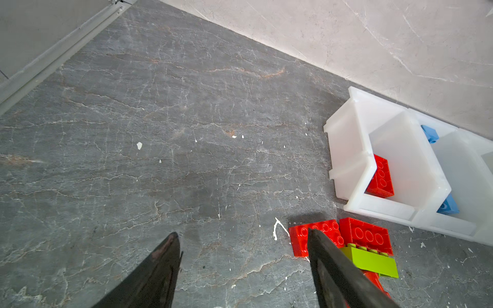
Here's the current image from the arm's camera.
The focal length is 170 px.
Operator: Which side, right or left, should the arm veer to deliberately nudge the lime green plastic brick at pixel (368, 261)?
Robot: right
Operator: With image rows numbered from the top starting at zero, is the row number of the blue lego at pixel (430, 131) smaller than that of the red rectangular plastic brick at pixel (360, 233)?
Robot: yes
Operator: With one ping from a sonar on the camera, would it pick up the echo off the blue lego at pixel (430, 131) before the one off the lime green plastic brick at pixel (368, 261)?
Robot: no
